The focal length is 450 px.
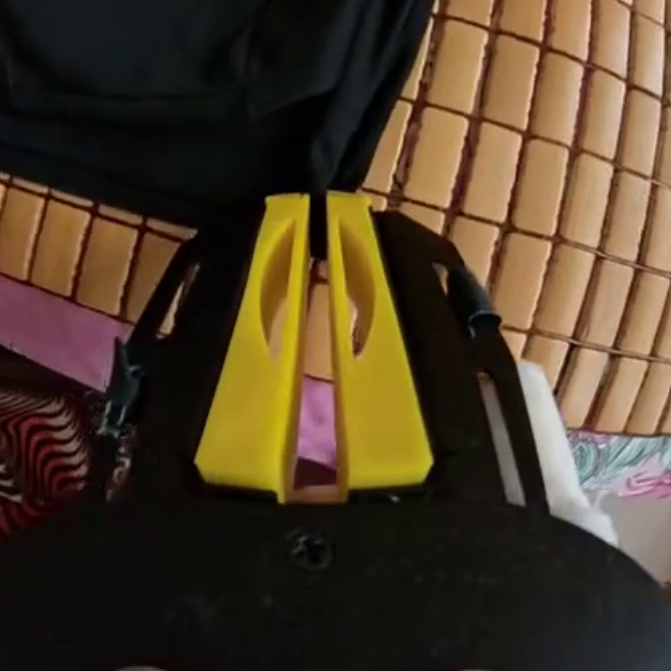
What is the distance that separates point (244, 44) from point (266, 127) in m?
0.036

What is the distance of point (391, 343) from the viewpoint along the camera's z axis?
81 mm

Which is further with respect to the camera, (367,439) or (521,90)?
(521,90)

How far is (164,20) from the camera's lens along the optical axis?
0.140m

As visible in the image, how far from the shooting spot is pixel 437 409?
73mm

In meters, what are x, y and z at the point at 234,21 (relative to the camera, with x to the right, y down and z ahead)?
(-0.040, -0.121, 0.144)

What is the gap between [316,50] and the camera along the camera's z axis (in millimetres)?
141

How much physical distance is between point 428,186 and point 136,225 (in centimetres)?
12.0

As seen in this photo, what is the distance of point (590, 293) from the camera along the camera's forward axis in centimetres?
18.6

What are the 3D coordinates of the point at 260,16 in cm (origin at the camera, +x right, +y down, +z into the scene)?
(-3.0, -12.2, 14.3)

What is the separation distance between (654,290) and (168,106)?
0.232m

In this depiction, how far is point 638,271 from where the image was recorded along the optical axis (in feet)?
0.605

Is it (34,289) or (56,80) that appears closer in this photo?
(56,80)

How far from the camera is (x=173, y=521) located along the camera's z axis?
55mm

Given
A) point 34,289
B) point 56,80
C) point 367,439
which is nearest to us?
point 367,439

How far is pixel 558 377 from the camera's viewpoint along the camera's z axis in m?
0.195

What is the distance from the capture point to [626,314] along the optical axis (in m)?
0.190

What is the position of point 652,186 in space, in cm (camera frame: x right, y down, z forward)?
(15.0, -5.9, 17.4)

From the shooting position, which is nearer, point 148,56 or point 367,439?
point 367,439

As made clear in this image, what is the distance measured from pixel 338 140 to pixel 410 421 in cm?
12.0

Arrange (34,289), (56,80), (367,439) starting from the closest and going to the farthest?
1. (367,439)
2. (56,80)
3. (34,289)

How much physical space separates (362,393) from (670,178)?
0.198 meters

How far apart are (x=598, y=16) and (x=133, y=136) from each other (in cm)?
21.4
